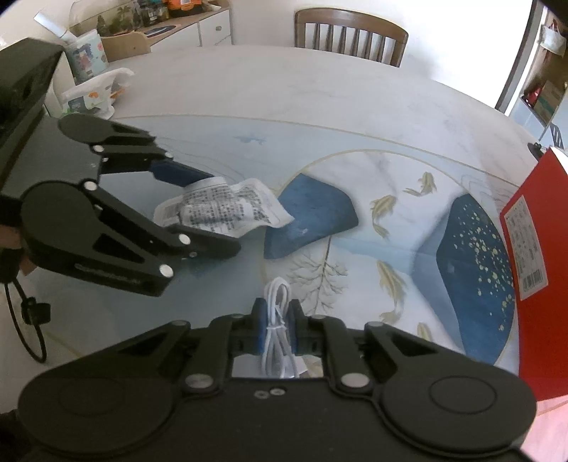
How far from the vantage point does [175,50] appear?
18.41 inches

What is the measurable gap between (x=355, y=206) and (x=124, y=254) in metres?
0.18

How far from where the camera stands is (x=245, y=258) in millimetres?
193

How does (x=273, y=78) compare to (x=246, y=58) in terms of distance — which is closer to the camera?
(x=273, y=78)

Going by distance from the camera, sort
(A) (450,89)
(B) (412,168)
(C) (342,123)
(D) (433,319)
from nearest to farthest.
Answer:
(D) (433,319), (B) (412,168), (C) (342,123), (A) (450,89)

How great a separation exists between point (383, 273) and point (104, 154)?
21.5cm

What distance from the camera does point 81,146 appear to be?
12.6 cm

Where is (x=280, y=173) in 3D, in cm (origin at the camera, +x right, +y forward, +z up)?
(0.1, 23.9, 6.4)

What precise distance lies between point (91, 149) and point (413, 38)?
47.80 inches

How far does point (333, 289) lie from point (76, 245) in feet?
0.52

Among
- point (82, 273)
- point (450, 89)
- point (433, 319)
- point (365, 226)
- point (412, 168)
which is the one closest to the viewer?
point (82, 273)

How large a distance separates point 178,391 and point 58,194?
4.52 inches

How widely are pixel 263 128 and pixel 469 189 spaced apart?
24.8 centimetres

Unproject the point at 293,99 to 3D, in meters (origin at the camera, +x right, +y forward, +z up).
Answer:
(0.019, 0.314, 0.191)

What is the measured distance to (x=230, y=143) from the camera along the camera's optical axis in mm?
263

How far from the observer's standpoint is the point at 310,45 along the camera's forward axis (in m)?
0.88

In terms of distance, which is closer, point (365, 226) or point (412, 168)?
point (365, 226)

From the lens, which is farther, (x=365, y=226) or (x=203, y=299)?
(x=365, y=226)

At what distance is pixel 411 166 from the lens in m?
0.25

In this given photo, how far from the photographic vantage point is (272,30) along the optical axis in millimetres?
872

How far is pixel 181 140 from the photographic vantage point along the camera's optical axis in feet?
0.88

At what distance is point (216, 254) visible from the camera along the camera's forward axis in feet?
0.60

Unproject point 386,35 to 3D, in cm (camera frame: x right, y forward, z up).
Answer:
(41.8, 72.5, 80.9)
